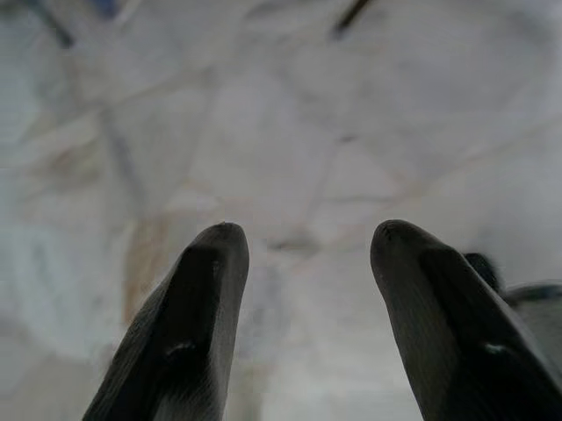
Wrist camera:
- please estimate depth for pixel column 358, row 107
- 812 millimetres.
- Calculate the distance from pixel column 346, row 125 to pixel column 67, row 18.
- 918 millimetres.
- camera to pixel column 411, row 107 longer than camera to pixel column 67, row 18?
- No.
